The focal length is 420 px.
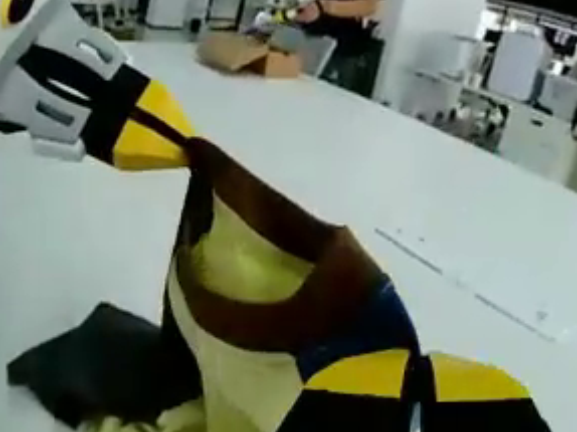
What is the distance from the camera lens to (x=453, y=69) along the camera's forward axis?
246.4cm

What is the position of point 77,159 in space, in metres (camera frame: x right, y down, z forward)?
(-0.119, -0.025, 0.215)

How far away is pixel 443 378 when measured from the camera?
0.094 metres

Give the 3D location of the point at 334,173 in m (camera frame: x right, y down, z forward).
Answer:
(0.082, -0.074, 0.747)

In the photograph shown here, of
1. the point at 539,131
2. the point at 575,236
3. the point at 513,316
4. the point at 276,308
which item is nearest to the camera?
the point at 276,308

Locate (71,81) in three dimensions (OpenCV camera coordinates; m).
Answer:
(-0.130, -0.069, 0.216)

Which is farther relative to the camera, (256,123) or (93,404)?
(256,123)

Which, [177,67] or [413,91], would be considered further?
[413,91]

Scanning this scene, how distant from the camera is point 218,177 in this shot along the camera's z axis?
178 millimetres

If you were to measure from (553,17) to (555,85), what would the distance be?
3969 millimetres

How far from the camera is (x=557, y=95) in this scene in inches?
77.43

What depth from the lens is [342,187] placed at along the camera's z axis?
0.698 m

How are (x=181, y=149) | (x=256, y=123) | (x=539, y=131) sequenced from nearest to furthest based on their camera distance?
(x=181, y=149), (x=256, y=123), (x=539, y=131)

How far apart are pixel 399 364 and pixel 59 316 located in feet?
1.158

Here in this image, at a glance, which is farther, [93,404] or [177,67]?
[177,67]

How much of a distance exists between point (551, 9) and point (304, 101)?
18.136 feet

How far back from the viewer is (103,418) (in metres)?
0.255

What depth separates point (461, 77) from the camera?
2.431 m

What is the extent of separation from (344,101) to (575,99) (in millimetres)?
1510

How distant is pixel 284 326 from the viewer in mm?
140

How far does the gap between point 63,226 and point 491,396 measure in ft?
1.647

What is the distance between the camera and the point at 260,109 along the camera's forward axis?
3.423 feet

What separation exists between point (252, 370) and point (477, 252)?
19.82 inches
